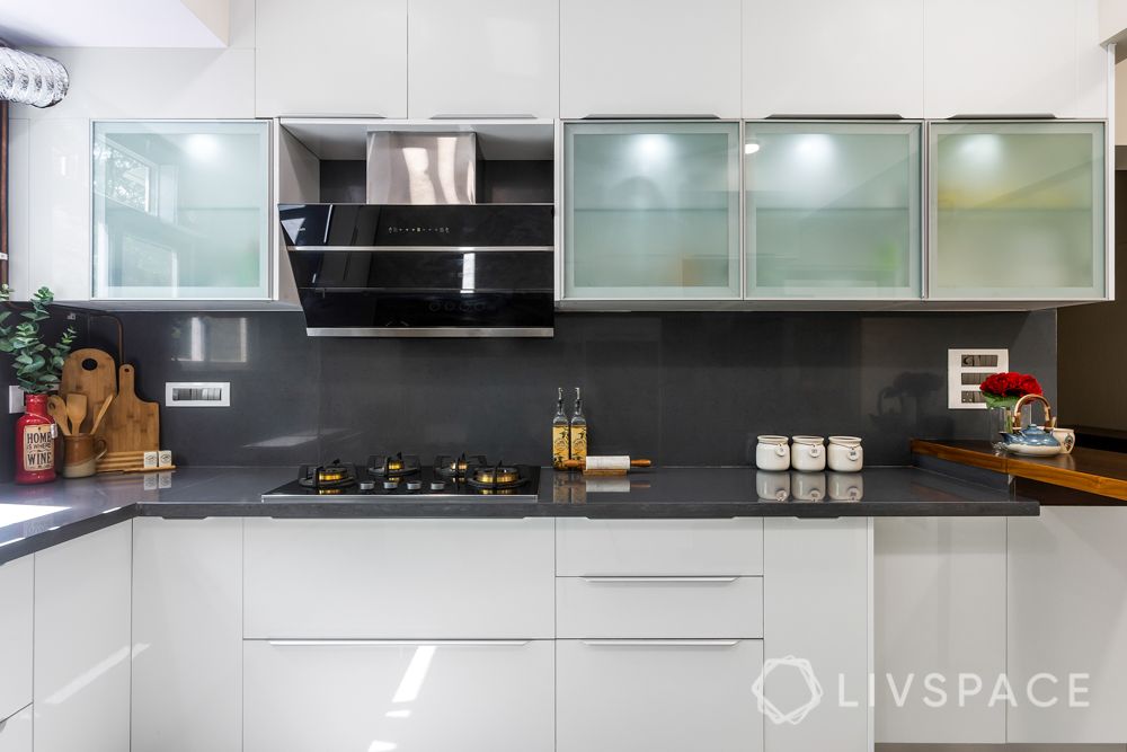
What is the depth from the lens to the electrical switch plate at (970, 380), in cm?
222.1
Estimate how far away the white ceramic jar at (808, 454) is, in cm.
201.8
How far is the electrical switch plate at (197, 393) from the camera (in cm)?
222.1
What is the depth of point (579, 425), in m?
2.12
